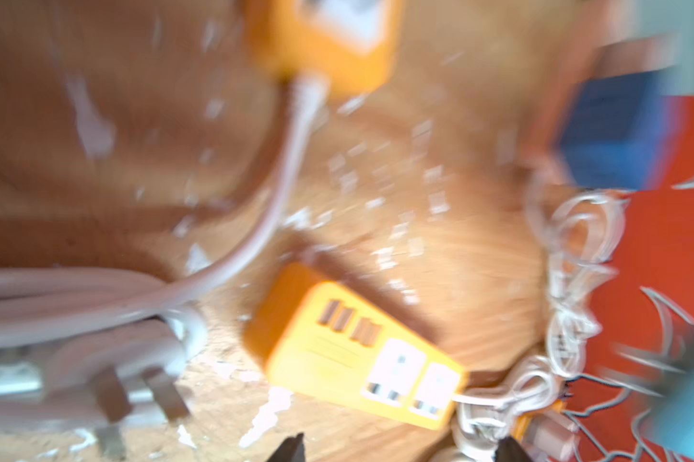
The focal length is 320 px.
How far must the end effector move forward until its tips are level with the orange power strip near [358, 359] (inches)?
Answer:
Approximately 2.7 inches
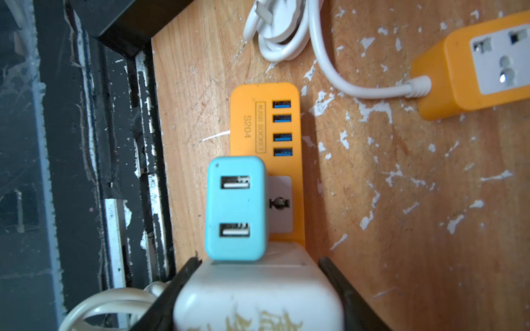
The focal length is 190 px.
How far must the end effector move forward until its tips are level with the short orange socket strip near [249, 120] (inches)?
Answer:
Approximately 2.8 inches
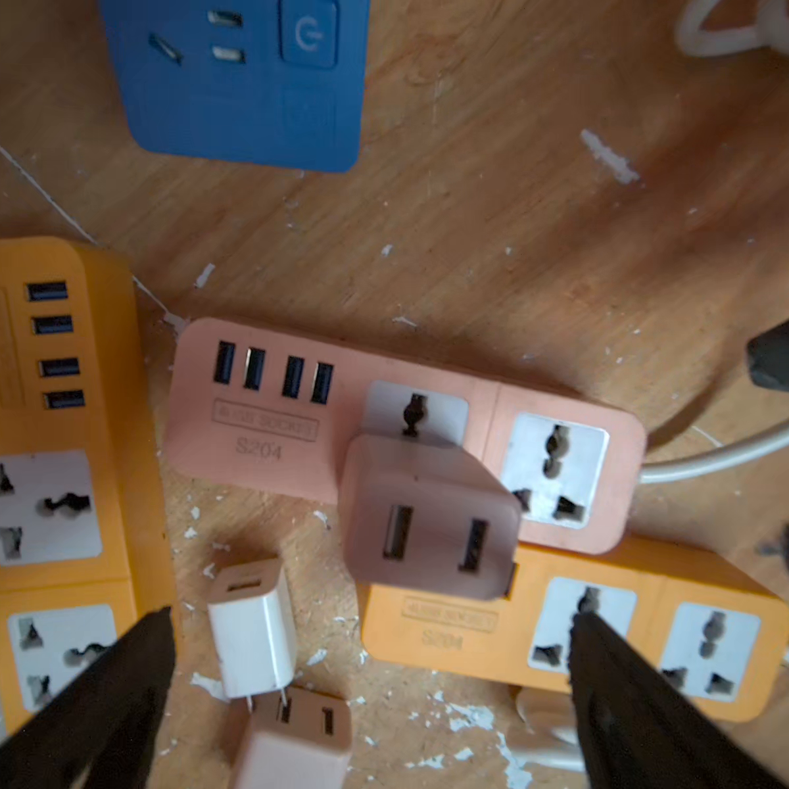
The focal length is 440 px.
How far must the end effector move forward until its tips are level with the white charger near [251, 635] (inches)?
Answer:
Approximately 1.6 inches
